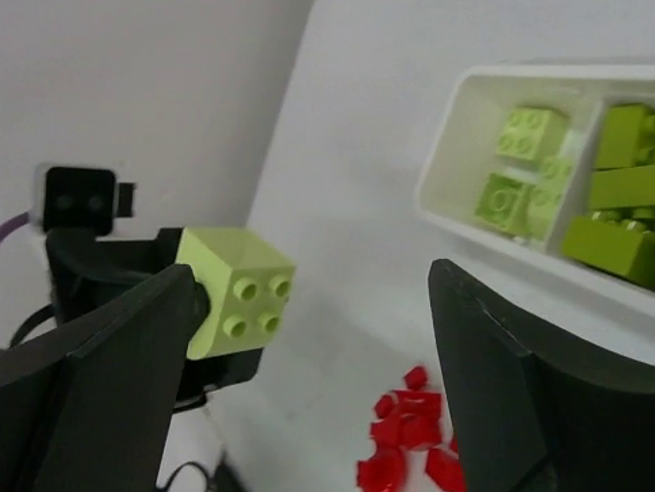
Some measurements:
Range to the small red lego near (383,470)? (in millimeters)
The small red lego near (383,470) sits about 359 mm away.
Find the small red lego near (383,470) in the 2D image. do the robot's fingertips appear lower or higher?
The robot's fingertips are higher in the 2D image.
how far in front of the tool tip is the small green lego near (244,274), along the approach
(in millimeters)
Approximately 23 mm.
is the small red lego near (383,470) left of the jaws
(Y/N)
N
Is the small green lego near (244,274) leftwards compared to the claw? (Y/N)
Y
